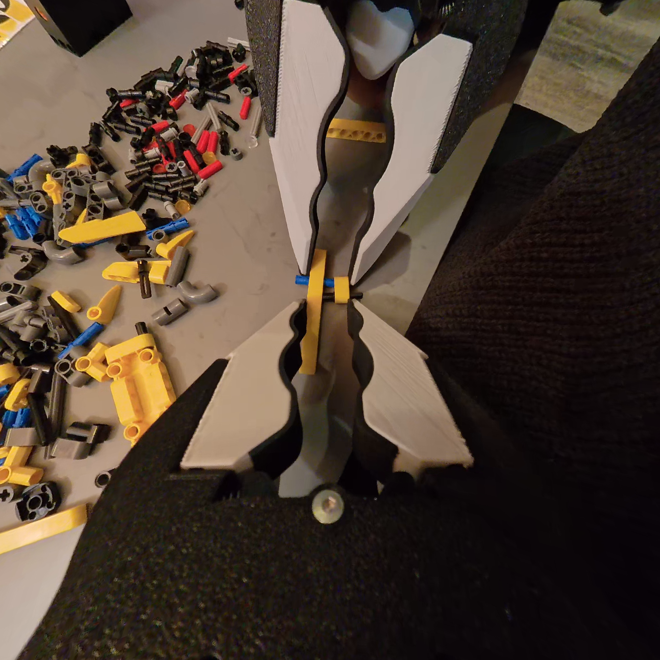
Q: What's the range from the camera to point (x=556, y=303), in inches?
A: 3.9
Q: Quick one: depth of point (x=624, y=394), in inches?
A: 3.1
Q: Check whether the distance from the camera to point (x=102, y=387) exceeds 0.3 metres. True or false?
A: False.
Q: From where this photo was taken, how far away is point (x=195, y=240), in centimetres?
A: 16.6
